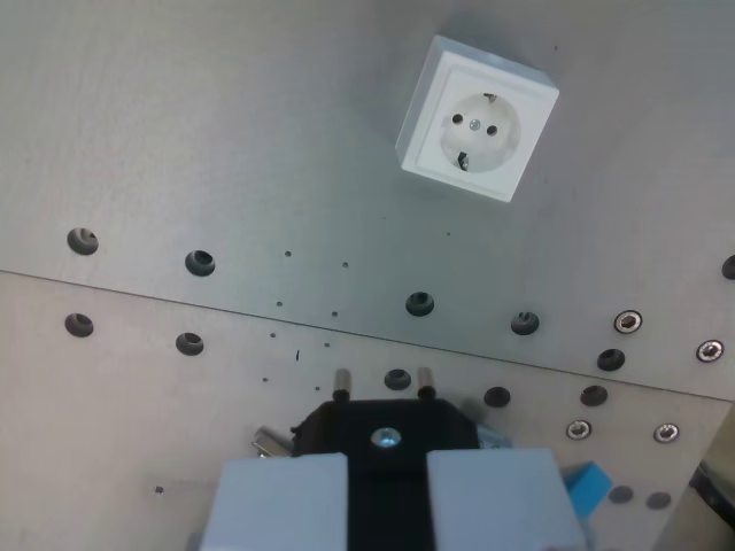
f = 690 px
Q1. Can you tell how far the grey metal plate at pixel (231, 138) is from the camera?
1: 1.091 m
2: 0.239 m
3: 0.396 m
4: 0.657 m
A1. 3

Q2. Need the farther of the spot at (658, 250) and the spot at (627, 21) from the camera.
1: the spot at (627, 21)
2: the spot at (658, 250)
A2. 2

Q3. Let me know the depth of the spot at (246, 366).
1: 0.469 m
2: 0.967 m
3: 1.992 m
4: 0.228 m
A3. 1

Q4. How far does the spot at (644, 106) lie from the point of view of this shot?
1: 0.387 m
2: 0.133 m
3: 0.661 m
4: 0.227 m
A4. 1

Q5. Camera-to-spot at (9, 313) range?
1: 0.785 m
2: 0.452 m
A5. 2

